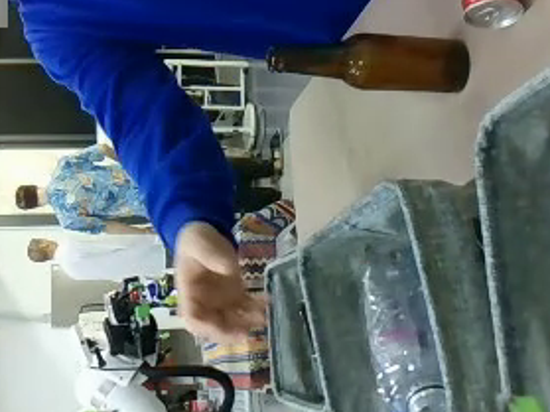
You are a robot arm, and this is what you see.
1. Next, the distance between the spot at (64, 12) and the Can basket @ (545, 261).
It comes to 0.729 m.
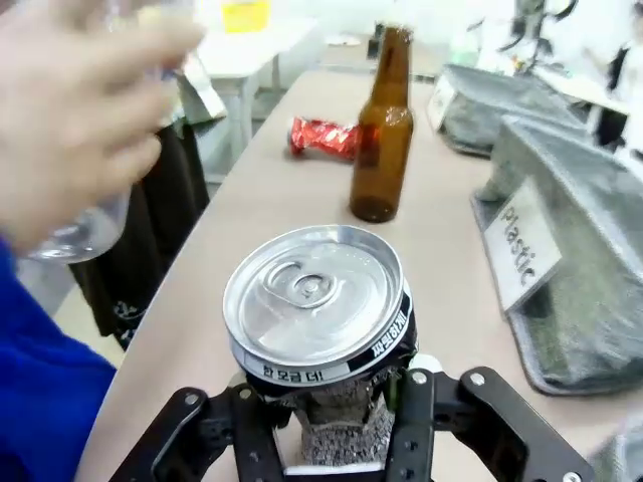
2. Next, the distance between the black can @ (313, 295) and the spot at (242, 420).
It comes to 0.042 m.
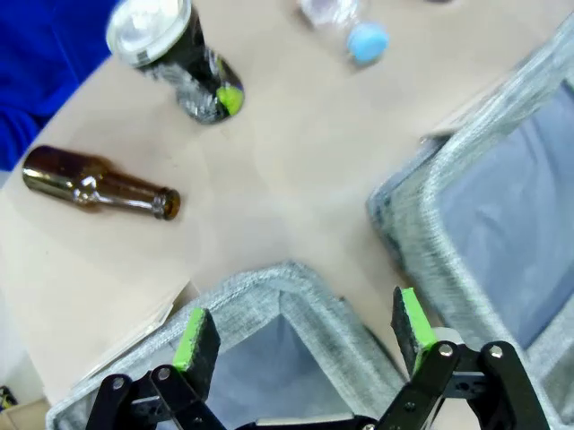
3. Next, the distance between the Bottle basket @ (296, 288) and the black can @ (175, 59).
It comes to 0.155 m.
